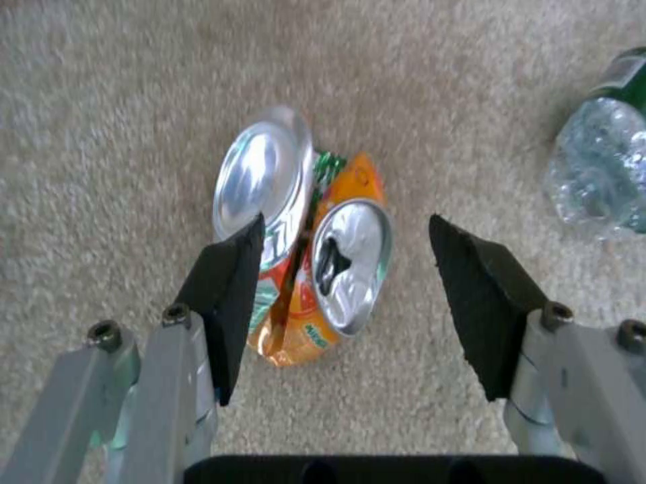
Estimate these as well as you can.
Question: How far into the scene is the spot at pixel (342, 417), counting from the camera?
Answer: About 17.0 centimetres.

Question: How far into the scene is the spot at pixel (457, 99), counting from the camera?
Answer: About 22.8 centimetres.

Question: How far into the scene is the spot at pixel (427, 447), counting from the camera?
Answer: About 17.5 centimetres.

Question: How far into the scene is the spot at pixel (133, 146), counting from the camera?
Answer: About 17.9 centimetres.

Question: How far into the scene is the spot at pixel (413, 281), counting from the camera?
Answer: About 19.3 centimetres.

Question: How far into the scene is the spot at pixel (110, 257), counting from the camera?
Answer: About 16.6 centimetres.

